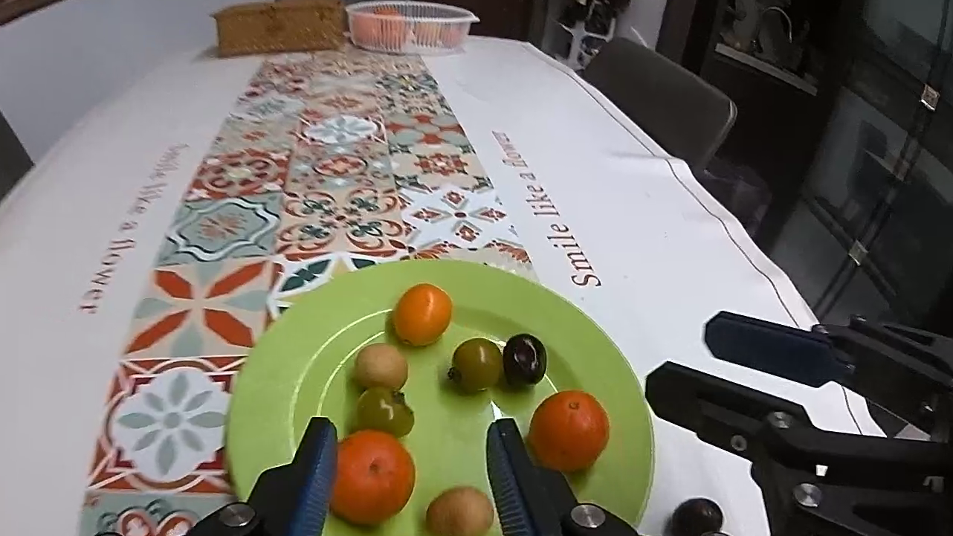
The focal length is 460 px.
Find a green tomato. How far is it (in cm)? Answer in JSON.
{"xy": [381, 407], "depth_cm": 21.0}
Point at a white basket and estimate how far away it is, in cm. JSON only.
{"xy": [381, 25], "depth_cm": 71.8}
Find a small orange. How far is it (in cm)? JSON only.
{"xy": [572, 427], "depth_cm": 19.8}
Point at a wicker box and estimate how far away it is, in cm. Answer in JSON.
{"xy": [299, 21], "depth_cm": 72.9}
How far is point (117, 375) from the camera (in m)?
0.243
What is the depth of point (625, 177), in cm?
46.3
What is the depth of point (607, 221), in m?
0.392
